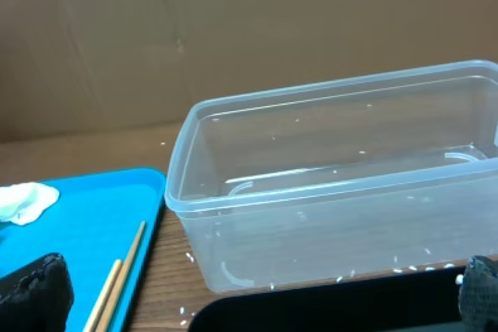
In the wrist view, how should the gripper be shifted to sit in line with the wooden chopstick at 120,282, in meters? A rough figure will do. Return JSON. Count right and down as positive.

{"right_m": -0.12, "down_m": 0.19}

What forward advance puts the fingertips level with the wooden chopstick at 120,282, in meters? A rough figure will do. Return JSON.

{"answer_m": 0.19}

